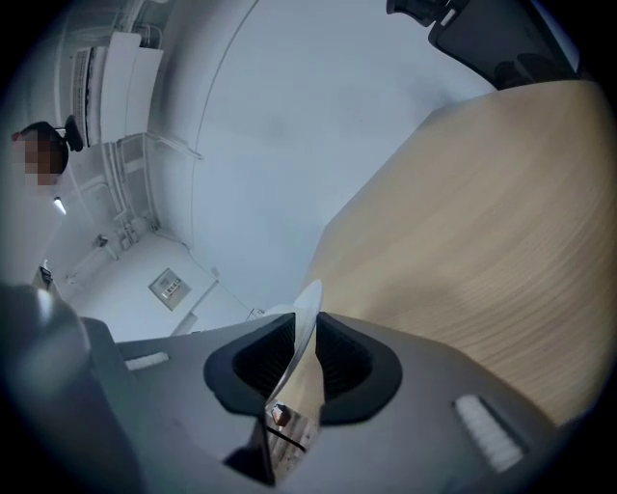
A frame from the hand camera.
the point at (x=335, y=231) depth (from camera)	30.3 inches
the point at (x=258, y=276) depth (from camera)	71.1 inches
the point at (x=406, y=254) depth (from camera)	9.9 inches
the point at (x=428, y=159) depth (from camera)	13.3 inches
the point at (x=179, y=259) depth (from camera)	79.6 inches
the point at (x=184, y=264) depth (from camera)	80.3 inches
